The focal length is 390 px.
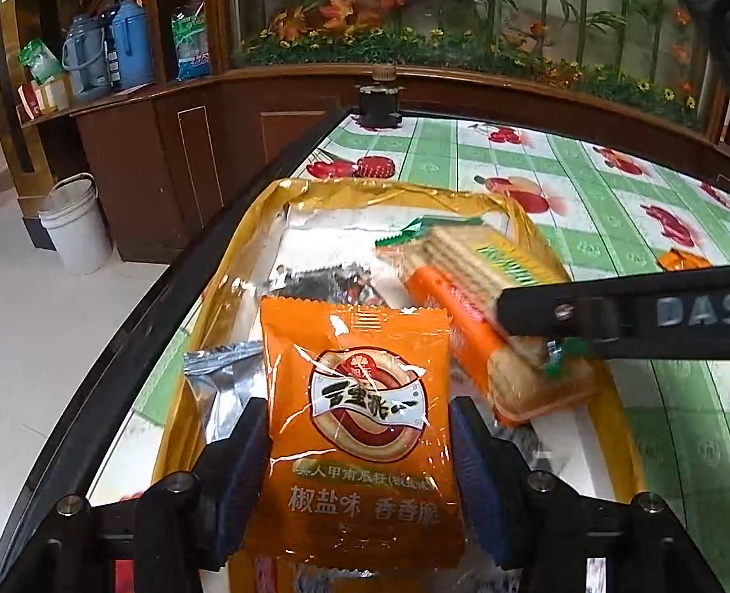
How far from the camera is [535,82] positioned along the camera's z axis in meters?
1.042

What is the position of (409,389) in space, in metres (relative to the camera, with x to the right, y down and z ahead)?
(0.014, 0.029, 0.119)

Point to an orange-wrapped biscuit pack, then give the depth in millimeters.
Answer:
(480, 345), 157 millimeters

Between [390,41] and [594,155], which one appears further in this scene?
[390,41]

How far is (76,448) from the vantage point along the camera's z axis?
0.152 metres

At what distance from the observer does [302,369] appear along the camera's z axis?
120mm

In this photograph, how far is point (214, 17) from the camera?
99.7cm

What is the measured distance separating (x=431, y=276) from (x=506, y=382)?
64 millimetres

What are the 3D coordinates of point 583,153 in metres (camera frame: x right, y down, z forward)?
(0.327, -0.215, 0.497)

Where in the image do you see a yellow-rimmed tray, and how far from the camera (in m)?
(226, 295), 0.196 m

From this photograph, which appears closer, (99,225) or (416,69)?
(416,69)

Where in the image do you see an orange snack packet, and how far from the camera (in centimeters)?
[359,435], 10.8 centimeters

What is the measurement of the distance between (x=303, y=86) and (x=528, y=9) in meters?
0.786

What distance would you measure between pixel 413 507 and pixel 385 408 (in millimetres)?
31

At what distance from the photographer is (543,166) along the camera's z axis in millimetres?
444

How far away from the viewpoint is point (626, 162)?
0.495m

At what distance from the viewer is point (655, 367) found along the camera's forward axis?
206 millimetres

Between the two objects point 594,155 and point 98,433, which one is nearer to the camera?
point 98,433

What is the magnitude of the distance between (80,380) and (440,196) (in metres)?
1.324

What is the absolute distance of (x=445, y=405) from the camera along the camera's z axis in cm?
11.7
